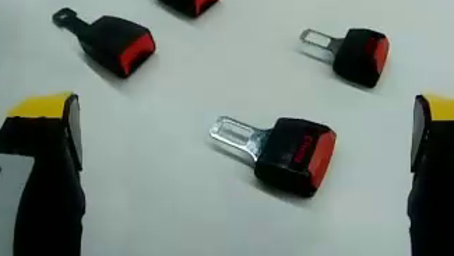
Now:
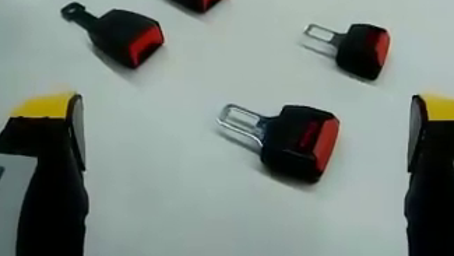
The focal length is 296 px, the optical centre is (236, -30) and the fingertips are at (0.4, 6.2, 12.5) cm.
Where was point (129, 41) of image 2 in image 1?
[119, 49]
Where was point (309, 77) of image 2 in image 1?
[304, 85]
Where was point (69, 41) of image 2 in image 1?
[60, 48]
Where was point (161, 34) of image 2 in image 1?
[152, 41]
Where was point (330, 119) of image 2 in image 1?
[326, 133]
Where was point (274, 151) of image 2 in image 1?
[269, 166]
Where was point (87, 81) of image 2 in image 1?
[80, 88]
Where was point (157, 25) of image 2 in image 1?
[147, 33]
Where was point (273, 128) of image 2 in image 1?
[267, 141]
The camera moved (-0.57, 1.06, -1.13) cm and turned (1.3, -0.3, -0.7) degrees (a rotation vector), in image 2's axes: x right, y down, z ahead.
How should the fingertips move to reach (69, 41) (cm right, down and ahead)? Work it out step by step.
In image 1: (60, 48)
Lens distortion: too large to triangulate
Depth by eye ≈ 29.5 cm
Right of the camera ≈ -19.2 cm
Down from the camera ≈ 8.2 cm
Offset = (right, down, depth) - fingertips = (-19.2, 8.2, 29.5) - (0.4, 6.2, 12.5) = (-19.6, 2.0, 17.0) cm
Would closing now pinch that exact spot? no
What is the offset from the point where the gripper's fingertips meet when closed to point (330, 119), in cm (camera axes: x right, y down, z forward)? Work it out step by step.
In image 1: (326, 133)
Lens distortion: too large to triangulate
Depth by eye ≈ 18.0 cm
Right of the camera ≈ 6.6 cm
Down from the camera ≈ 10.4 cm
Offset = (right, down, depth) - fingertips = (6.6, 10.4, 18.0) - (0.4, 6.2, 12.5) = (6.2, 4.2, 5.5) cm
Would closing now pinch that exact spot? no
